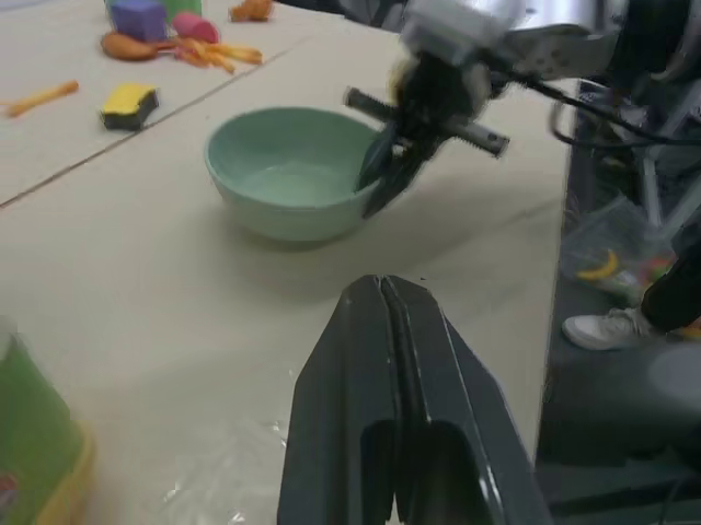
How far does the surface at column 324, row 376 lie from the point of view of this shot?
Answer:
7 cm
If you stretched a string from the surface at column 250, row 88 straight to the surface at column 219, row 422, how long would it be?
Answer:
40 cm
Pick the nearer of the surface at column 389, row 184 and the surface at column 250, row 88.
Answer:
the surface at column 389, row 184
How far off is the surface at column 219, row 422 from whoever took this picture?
Answer:
21 cm
Now find how far the surface at column 492, row 244 is from the surface at column 389, row 184.
Answer:
10 cm
When you look at this picture and think about how far things are from the camera, which would you say is nearer, the surface at column 594, row 46 or the surface at column 492, row 244?
Answer:
the surface at column 594, row 46
How far is the surface at column 509, row 194 from where the picture was taken?
Answer:
38 cm
